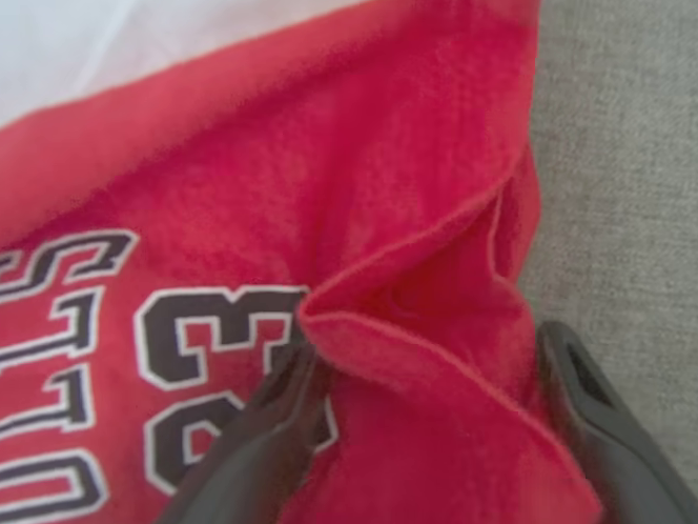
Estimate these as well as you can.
Between the surface at [577, 415] and the surface at [625, 31], the one that lies farther from the camera is the surface at [625, 31].
The depth at the surface at [633, 296] is 94 mm.
In this image, the depth of the surface at [676, 412] is roughly 89 mm.
